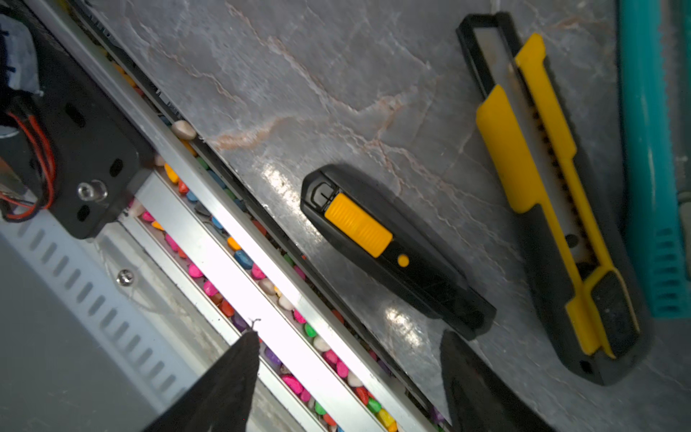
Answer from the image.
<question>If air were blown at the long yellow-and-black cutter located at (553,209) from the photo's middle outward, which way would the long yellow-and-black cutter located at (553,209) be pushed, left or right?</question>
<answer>Right.</answer>
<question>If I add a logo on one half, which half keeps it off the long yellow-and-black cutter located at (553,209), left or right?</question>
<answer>Left.</answer>
